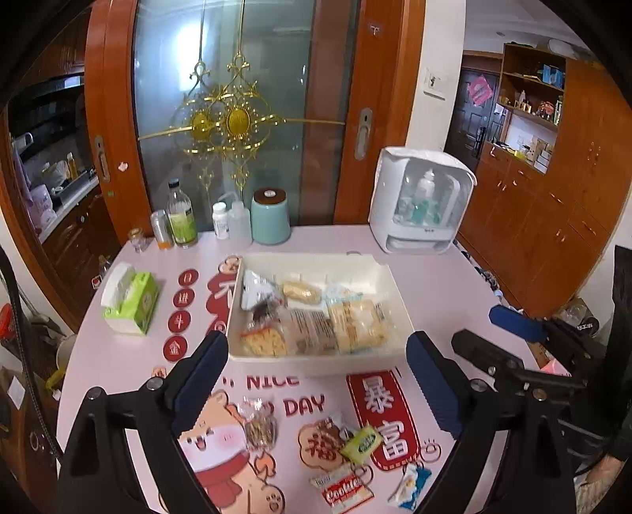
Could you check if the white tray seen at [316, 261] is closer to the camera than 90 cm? Yes.
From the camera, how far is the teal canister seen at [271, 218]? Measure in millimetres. 619 mm.
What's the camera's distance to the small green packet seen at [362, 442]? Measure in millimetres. 298 mm.
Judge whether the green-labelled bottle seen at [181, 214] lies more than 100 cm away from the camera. No.
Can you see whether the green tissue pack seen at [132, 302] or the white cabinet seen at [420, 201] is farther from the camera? The white cabinet.
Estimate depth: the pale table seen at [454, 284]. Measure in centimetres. 61.4 cm.
